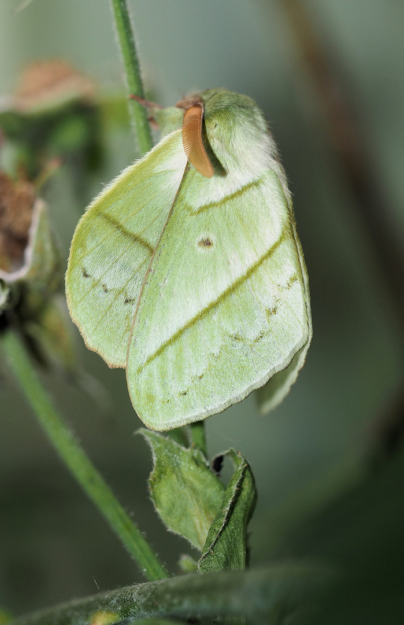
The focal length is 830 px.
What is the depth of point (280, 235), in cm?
8.7
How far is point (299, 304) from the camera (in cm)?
8.5
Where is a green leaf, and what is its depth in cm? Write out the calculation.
Location: (183, 488)
Endpoints: (160, 434), (204, 543)
Apparent size = √((204 - 160)² + (543 - 434)²) = 118 px
Actual size ≈ 1.2 cm
Depth = focal length × actual size / apparent size = 830 × 1.2 / 118 = 8.4 cm
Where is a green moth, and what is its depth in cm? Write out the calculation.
Location: (196, 267)
Endpoints: (184, 424), (211, 89)
Apparent size = √((211 - 184)² + (424 - 89)²) = 336 px
Actual size ≈ 3.5 cm
Depth = focal length × actual size / apparent size = 830 × 3.5 / 336 = 8.6 cm
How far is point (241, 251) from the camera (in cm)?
8.8
